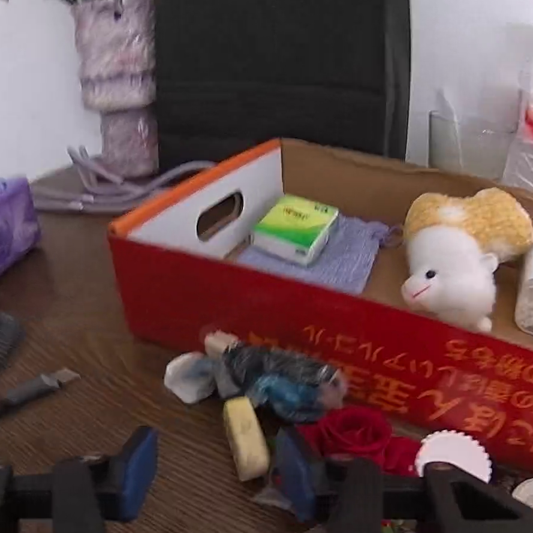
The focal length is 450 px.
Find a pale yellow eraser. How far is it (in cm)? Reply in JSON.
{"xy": [249, 449], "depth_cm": 17.9}
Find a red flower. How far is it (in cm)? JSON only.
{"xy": [356, 430], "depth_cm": 17.1}
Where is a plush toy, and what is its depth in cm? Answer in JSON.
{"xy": [456, 238], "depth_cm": 25.6}
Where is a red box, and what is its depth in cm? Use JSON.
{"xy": [526, 396], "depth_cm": 14.9}
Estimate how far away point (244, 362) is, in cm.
19.1
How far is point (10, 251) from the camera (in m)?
0.347
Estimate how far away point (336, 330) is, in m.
0.184
